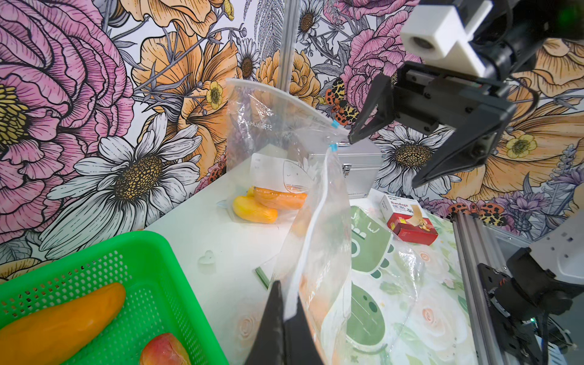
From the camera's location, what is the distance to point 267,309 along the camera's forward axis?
0.075 m

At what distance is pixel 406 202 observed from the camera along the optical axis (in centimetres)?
63.3

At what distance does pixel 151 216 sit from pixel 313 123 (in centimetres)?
43.9

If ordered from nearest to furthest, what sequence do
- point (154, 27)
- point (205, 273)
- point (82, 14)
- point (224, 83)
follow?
point (82, 14), point (154, 27), point (205, 273), point (224, 83)

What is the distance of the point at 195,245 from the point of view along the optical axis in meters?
0.472

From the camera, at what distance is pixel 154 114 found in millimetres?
415

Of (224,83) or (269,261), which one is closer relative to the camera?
(269,261)

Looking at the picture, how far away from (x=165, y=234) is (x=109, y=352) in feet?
0.691

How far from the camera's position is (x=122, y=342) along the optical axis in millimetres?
322

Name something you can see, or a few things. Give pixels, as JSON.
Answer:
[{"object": "blue slider", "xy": [333, 147]}]

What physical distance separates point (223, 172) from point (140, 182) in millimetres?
276

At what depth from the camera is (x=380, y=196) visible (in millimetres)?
713

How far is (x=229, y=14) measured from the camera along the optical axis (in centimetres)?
48.8

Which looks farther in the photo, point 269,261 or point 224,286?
point 269,261

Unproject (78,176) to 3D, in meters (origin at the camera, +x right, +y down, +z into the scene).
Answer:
(-0.344, 0.001, 0.340)

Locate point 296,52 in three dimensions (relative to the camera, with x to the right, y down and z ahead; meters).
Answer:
(0.037, -0.422, 0.744)

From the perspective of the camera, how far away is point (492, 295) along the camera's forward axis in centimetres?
46.5

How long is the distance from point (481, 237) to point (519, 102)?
0.370m
